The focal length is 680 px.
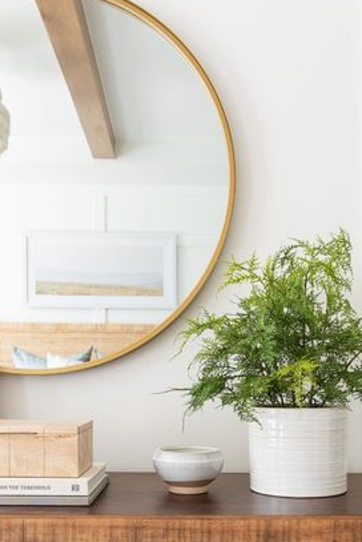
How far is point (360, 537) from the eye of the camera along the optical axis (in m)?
1.07

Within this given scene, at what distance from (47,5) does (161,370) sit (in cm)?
90

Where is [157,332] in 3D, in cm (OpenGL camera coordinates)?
(-5, -14, -157)

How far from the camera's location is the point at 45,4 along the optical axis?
167 centimetres

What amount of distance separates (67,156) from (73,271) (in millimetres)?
269

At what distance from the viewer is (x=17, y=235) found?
5.32ft

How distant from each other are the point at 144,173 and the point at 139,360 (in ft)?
1.43

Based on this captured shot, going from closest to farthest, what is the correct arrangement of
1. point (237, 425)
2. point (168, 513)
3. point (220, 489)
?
point (168, 513) < point (220, 489) < point (237, 425)

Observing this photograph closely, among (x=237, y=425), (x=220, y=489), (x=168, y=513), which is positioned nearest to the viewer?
(x=168, y=513)

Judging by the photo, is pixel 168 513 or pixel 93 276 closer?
pixel 168 513

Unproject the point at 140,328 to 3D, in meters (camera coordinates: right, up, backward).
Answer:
(-0.09, -0.13, -1.59)

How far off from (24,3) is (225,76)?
0.50 meters

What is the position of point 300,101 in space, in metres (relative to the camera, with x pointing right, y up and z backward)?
(0.28, 0.40, -1.65)

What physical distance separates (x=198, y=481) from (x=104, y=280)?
545 millimetres

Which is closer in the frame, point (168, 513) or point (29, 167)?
point (168, 513)

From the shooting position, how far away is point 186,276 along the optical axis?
62.7 inches

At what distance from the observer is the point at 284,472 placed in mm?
1226

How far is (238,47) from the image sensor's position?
1.67 meters

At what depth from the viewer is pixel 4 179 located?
1630 mm

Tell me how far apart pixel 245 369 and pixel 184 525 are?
329 millimetres

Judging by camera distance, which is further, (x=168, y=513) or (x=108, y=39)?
(x=108, y=39)

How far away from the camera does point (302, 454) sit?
1219mm

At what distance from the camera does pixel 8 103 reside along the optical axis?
1.64m
